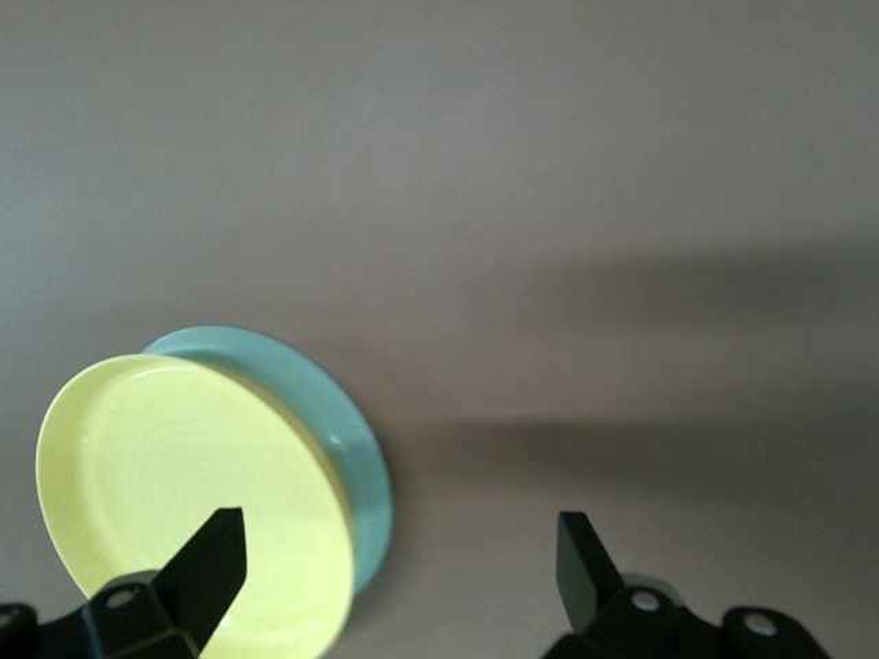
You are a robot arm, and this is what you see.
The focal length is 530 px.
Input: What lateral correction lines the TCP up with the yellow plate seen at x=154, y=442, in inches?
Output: 5.7 in left
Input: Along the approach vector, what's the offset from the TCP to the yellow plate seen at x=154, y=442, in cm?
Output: 12.1 cm
